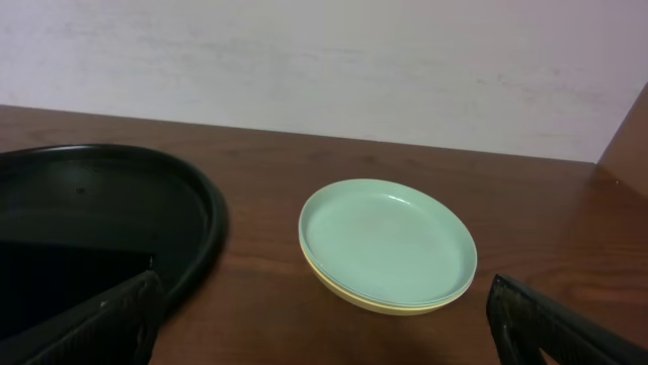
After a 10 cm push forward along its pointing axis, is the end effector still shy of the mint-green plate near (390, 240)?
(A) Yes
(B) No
A
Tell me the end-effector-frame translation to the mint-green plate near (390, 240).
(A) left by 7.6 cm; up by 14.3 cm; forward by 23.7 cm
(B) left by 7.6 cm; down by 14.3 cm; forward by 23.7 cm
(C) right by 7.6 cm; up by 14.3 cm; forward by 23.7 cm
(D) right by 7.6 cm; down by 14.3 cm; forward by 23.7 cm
D
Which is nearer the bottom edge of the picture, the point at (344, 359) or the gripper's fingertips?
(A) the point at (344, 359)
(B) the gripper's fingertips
A
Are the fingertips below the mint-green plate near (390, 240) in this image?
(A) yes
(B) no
A
